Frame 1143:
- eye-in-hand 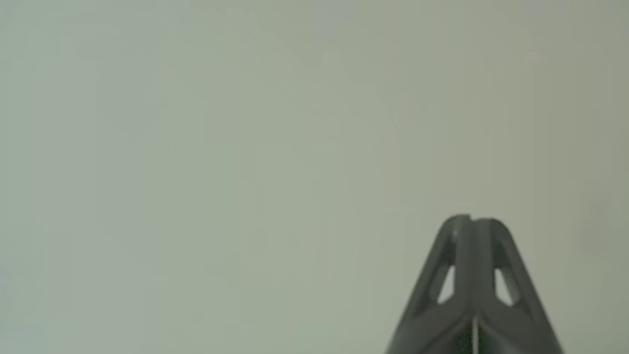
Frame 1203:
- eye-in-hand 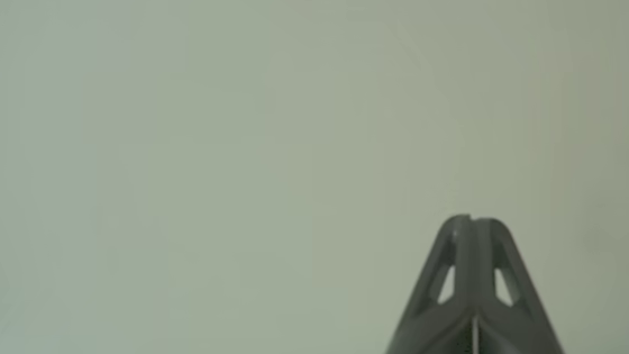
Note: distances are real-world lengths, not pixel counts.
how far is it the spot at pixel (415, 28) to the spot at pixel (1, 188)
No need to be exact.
approx. 583 mm

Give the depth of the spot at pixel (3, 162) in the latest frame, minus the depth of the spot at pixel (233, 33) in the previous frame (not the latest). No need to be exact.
122 mm

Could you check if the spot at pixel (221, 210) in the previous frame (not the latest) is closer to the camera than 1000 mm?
yes

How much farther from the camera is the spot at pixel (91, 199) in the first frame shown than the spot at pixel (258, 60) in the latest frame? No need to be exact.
123 mm

